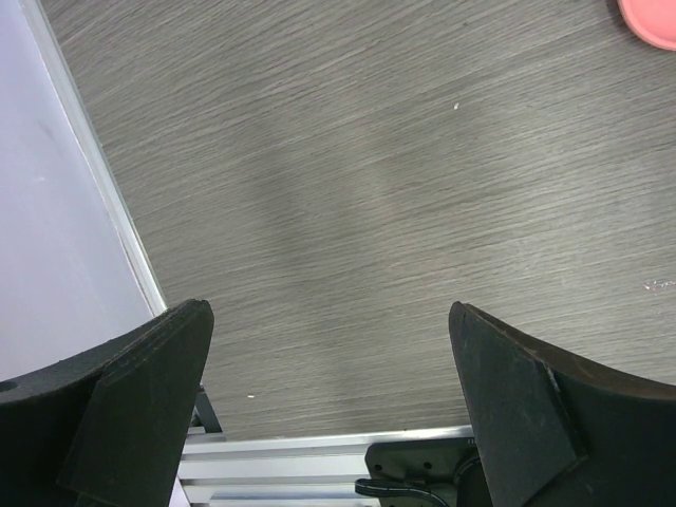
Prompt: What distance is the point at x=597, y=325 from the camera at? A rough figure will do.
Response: roughly 25 cm

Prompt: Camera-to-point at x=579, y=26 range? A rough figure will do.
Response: roughly 21 cm

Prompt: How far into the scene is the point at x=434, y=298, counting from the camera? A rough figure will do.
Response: roughly 28 cm

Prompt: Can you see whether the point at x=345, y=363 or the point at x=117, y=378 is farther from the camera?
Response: the point at x=345, y=363

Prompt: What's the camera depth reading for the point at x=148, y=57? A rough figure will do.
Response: roughly 30 cm

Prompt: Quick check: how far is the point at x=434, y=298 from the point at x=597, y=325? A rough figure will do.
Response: roughly 10 cm

